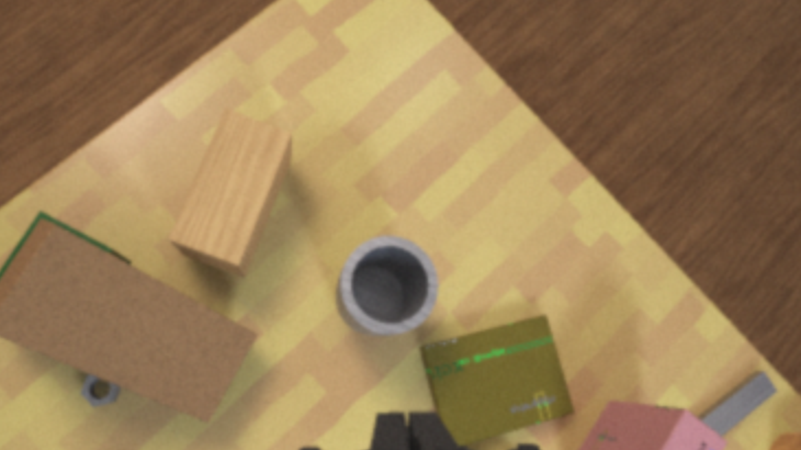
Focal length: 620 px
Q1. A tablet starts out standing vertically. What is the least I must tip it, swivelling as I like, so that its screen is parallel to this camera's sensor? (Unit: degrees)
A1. 74°

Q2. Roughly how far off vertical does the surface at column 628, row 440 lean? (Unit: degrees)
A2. 0°

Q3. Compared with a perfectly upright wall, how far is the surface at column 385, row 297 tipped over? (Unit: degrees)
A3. 90°

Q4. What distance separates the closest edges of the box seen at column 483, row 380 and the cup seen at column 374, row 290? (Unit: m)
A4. 0.016 metres

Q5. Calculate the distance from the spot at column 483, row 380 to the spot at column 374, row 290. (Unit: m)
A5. 0.077 metres

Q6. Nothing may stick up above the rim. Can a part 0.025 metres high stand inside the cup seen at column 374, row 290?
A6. yep

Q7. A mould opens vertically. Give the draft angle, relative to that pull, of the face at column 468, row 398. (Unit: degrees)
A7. 90°

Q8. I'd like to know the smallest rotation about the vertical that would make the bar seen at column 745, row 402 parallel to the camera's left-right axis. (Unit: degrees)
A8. 33°

